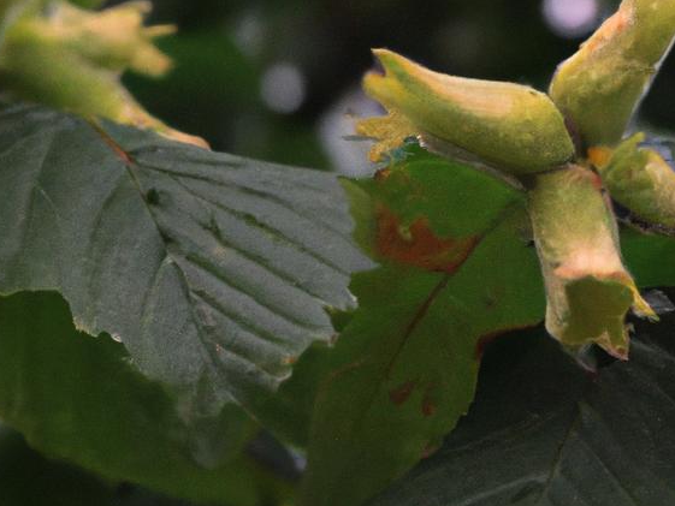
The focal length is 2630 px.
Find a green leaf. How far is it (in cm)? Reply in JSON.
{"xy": [415, 328], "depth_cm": 42.8}
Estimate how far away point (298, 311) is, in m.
0.411
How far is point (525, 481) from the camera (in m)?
0.422
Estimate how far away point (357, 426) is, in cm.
43.4
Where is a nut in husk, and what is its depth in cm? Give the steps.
Position in the image: (465, 117)
Edges: (366, 93), (573, 144)
Apparent size = √((573 - 366)² + (144 - 93)²) = 213 px
Actual size ≈ 3.2 cm
Depth = focal length × actual size / apparent size = 2630 × 3.2 / 213 = 39.5 cm
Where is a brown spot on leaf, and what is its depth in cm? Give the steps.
Position in the image: (419, 244)
Edges: (377, 231), (466, 259)
Apparent size = √((466 - 377)² + (259 - 231)²) = 93 px
Actual size ≈ 1.5 cm
Depth = focal length × actual size / apparent size = 2630 × 1.5 / 93 = 42.4 cm
